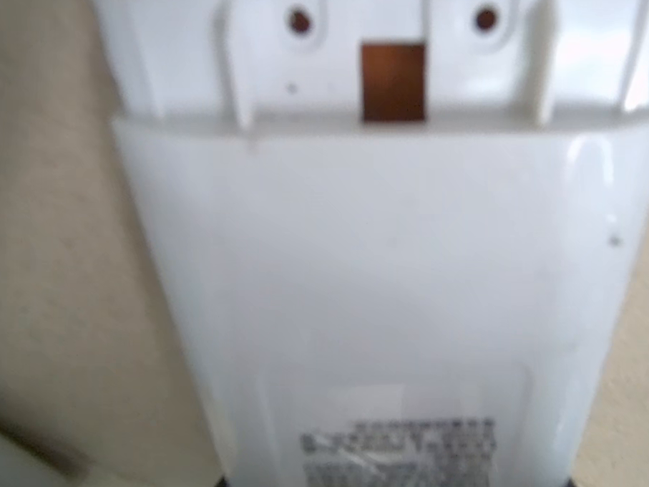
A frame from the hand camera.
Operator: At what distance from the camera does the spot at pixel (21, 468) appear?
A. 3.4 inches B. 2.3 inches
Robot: A. 3.4 inches
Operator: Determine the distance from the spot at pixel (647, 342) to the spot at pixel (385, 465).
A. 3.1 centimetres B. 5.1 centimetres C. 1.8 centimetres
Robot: B. 5.1 centimetres
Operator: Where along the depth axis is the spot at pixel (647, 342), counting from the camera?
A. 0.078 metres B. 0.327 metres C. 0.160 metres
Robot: A. 0.078 metres
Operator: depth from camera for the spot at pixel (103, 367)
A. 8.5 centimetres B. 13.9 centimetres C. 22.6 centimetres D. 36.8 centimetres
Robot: A. 8.5 centimetres
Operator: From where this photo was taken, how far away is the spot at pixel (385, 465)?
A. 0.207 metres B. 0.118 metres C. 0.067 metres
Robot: C. 0.067 metres
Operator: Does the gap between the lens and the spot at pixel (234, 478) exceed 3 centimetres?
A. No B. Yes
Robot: B. Yes
